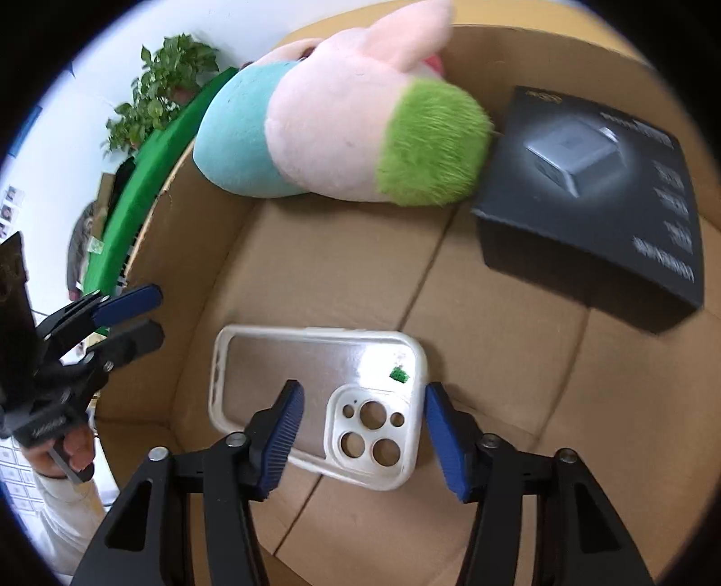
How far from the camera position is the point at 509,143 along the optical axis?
0.283 feet

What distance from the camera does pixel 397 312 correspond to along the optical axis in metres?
0.14

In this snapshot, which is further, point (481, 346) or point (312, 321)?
point (312, 321)

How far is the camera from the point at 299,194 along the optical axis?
192mm

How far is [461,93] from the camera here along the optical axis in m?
0.09

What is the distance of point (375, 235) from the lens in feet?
0.50

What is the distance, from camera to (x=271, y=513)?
0.14 metres

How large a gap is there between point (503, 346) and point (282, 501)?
15.7 centimetres

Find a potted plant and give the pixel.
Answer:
(158, 95)

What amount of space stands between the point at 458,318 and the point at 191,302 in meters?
0.21

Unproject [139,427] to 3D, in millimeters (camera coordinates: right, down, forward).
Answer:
(-207, 108, 176)

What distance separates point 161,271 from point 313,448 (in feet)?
0.59

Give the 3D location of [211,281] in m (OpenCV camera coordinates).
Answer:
(-0.135, -0.026, 0.220)

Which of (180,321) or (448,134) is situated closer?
(448,134)

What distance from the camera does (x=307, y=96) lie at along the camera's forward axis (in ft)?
0.34

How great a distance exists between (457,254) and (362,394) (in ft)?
0.28

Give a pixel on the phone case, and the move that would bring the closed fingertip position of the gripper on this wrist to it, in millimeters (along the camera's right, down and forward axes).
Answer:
(316, 397), offset (-26, 11, 17)

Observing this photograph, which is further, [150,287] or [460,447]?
[150,287]

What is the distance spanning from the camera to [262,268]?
7.40 inches
